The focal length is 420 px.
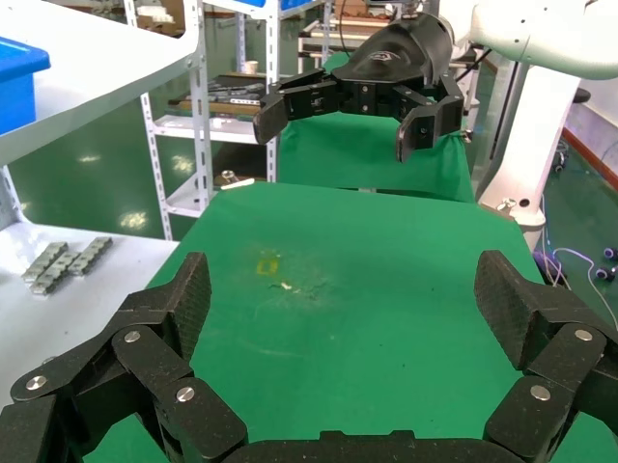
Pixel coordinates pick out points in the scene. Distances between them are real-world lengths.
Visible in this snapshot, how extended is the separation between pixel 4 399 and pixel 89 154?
2724mm

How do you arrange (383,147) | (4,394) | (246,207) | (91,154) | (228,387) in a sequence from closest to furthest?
(228,387) → (4,394) → (246,207) → (383,147) → (91,154)

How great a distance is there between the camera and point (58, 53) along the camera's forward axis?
58.1 cm

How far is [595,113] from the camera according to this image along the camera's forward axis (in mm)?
3226

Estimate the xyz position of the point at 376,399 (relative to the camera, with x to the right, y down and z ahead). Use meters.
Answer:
(0.075, 0.188, 0.463)

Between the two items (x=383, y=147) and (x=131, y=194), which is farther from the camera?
(x=131, y=194)

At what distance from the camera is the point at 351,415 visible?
0.445 metres

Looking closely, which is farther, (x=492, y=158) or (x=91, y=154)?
(x=91, y=154)

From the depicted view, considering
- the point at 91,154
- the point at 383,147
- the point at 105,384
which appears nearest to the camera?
the point at 105,384

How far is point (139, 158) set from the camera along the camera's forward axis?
2.913 metres

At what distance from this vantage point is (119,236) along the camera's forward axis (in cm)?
88.0

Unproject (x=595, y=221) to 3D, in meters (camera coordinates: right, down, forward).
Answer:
(1.747, -0.062, 2.531)

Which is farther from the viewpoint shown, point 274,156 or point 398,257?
point 274,156

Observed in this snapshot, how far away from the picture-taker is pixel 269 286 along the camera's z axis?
61.3cm

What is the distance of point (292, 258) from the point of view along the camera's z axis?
67.2cm

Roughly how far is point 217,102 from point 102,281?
0.939 meters

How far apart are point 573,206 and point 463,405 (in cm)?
271.1

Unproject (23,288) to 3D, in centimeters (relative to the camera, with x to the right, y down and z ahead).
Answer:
(-50.0, 10.1, 73.3)

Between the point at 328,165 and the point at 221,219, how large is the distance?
2.255 ft

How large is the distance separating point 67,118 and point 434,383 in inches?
18.93

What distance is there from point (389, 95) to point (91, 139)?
10.971 ft

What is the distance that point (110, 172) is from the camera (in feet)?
8.958

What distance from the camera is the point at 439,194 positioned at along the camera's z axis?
1.361 meters
